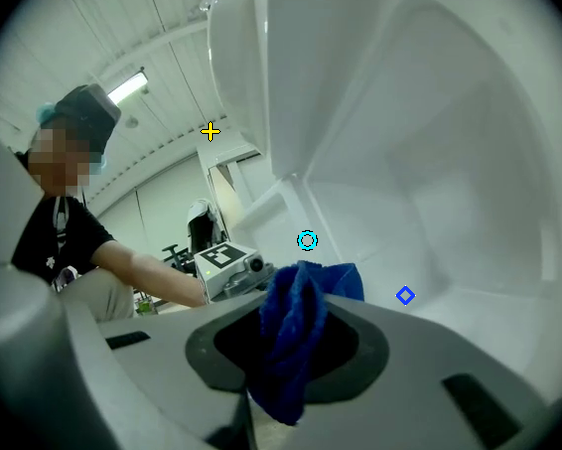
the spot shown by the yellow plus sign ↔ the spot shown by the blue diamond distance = 344cm
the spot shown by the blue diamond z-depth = 22cm
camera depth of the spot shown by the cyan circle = 26cm
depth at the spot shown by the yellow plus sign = 252cm
